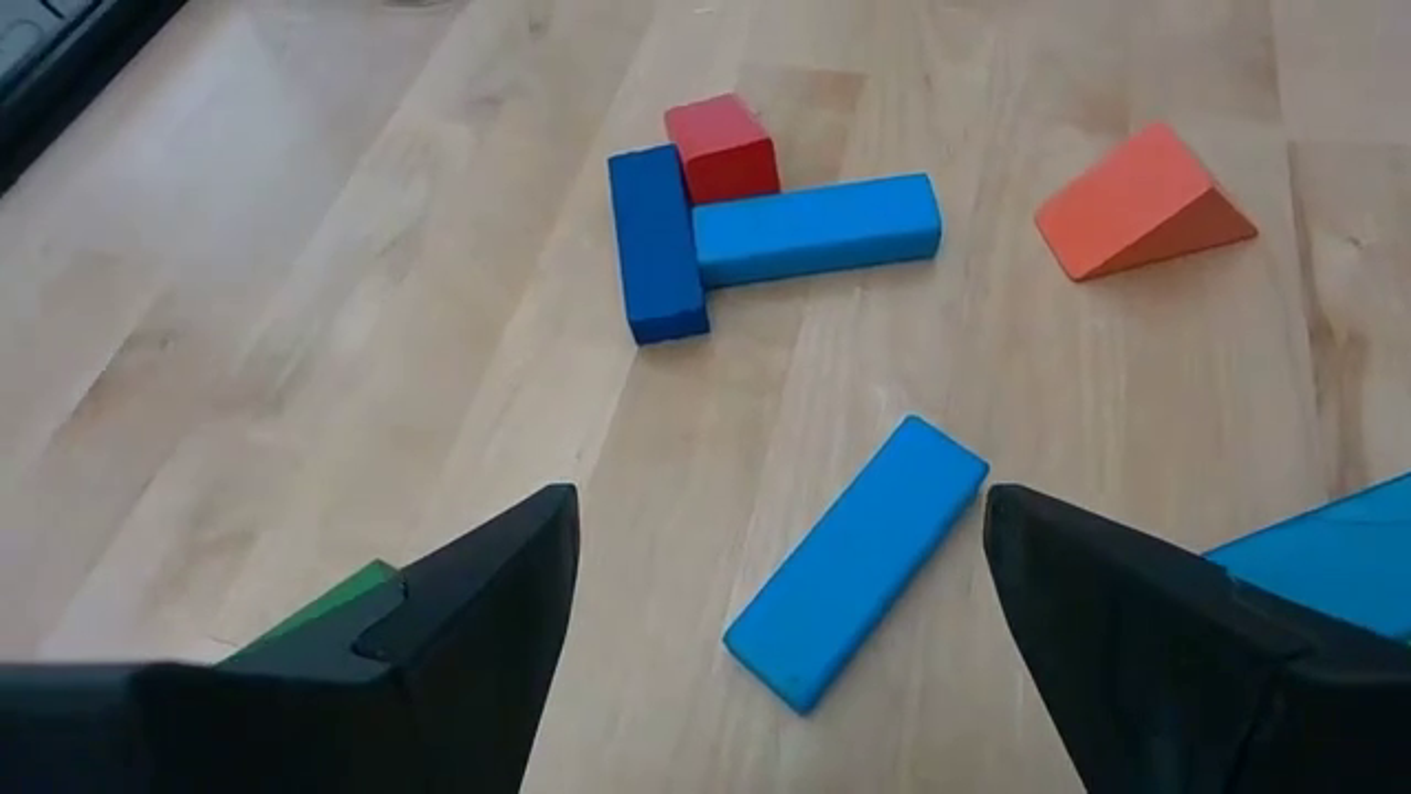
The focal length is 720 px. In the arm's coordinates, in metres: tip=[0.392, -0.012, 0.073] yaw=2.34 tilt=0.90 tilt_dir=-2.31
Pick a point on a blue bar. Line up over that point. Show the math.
Blue bar: at (863, 565)
Spot straight below the gripper: (779, 634)
Gap right in the image ≈ 0.020 m
Gap up in the image ≈ 0.015 m
Image right, in the arm's axes = (cos(yaw), sin(yaw)) = (cos(2.34), sin(2.34)) = (-0.696, 0.718)
Image up, in the arm's axes = (-sin(yaw), cos(yaw)) = (-0.718, -0.696)
Move = gap right × image right + gap up × image up = 0.020 × (-0.696, 0.718) + 0.015 × (-0.718, -0.696) = (-0.025, 0.004) m
Target = tip + move = (0.392, -0.012) + (-0.025, 0.004) = (0.367, -0.008) m
Length of the move = √((-0.025)² + 0.004²) = 0.025 m
Lined up before the move (within 0.02 m)? 0.025 ≥ 0.02, so no
